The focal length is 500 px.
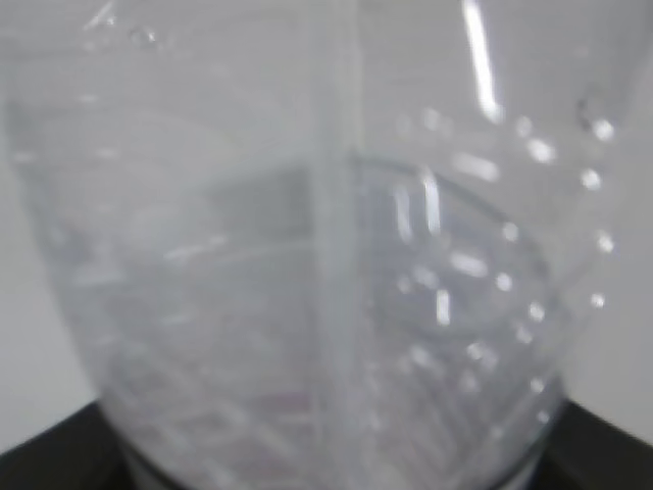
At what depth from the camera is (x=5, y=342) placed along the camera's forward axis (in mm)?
310

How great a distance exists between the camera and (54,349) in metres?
0.358

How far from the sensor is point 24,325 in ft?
1.077

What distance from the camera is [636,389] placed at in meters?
0.251

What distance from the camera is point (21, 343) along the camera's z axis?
0.325 meters
